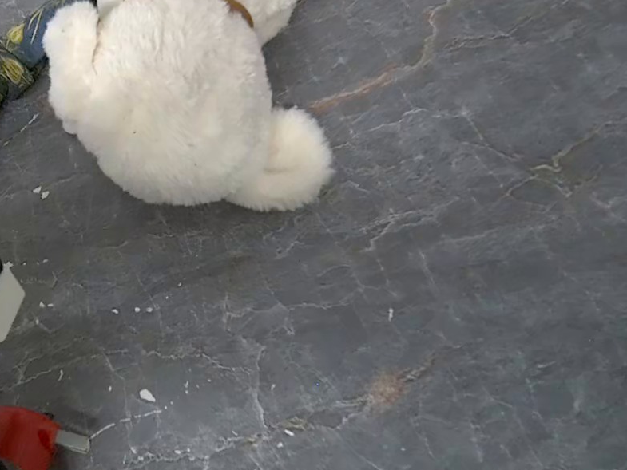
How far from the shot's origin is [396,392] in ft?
0.946

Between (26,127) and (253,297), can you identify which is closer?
(253,297)

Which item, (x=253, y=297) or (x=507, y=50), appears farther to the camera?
(x=507, y=50)

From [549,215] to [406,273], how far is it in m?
0.078

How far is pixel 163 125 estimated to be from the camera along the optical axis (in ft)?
0.808

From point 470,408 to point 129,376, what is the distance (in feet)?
0.549

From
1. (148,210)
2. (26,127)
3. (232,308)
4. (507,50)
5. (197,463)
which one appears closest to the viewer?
(197,463)

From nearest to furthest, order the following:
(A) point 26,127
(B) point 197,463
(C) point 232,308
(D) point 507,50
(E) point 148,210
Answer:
(B) point 197,463, (C) point 232,308, (E) point 148,210, (A) point 26,127, (D) point 507,50

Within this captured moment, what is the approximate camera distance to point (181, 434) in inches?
10.65

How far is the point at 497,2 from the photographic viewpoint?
0.396 meters

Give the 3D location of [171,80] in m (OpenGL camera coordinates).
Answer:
(-0.067, 0.068, -0.245)

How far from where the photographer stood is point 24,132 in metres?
0.341

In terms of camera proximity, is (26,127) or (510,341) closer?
(510,341)

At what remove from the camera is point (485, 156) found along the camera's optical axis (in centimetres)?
34.7

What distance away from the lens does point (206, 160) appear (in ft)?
0.867

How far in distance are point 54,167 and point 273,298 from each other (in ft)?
0.554

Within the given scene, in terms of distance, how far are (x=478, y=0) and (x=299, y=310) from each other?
0.753 ft

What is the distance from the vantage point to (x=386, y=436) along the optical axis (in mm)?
280

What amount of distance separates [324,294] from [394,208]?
0.062 metres

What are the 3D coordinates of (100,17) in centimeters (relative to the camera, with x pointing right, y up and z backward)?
(-11.0, 10.7, -26.1)

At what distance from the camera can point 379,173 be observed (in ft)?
1.114

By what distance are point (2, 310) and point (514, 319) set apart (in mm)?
245

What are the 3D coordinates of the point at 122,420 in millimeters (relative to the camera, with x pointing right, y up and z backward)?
(-100, -93, -270)
